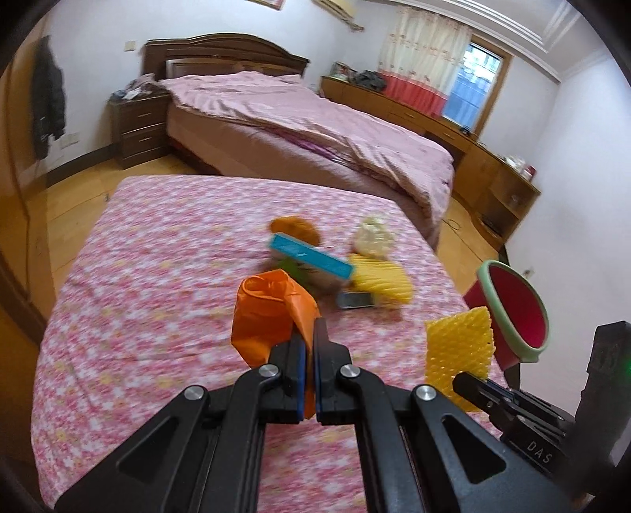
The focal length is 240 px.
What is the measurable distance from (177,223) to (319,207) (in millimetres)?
229

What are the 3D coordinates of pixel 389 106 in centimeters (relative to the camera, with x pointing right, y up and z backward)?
(100.3, 202.5, -260.9)

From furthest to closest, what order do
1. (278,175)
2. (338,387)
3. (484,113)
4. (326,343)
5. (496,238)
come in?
(484,113)
(496,238)
(278,175)
(326,343)
(338,387)

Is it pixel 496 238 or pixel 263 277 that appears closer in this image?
pixel 263 277

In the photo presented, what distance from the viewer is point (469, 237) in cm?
195.7

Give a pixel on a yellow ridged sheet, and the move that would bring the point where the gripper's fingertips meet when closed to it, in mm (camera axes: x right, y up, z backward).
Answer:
[382,281], offset (77, 11, -131)

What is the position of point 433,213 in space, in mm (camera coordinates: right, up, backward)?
(423, 166, -768)

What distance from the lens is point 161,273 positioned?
0.228m

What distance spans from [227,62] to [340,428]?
2.556 meters

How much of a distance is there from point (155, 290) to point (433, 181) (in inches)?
35.70

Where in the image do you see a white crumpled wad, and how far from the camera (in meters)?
(372, 237), 0.320 meters

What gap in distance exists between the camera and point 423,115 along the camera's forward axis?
2.438m

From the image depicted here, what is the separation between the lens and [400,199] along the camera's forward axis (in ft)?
2.716

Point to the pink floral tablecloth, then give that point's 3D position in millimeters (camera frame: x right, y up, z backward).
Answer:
[157,276], at (-168, -17, -224)

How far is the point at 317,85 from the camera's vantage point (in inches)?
113.96

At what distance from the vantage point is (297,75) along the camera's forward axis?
7.498 ft

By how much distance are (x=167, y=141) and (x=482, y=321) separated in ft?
6.614

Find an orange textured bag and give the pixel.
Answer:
(268,316)

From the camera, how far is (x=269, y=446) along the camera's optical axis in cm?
14.5

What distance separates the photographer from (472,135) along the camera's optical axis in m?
2.412

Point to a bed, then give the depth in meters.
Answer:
(315, 130), 0.971 meters

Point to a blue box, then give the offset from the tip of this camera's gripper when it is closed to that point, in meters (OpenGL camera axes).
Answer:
(312,256), offset (-0.001, 0.039, -0.108)

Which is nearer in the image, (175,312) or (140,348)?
(140,348)
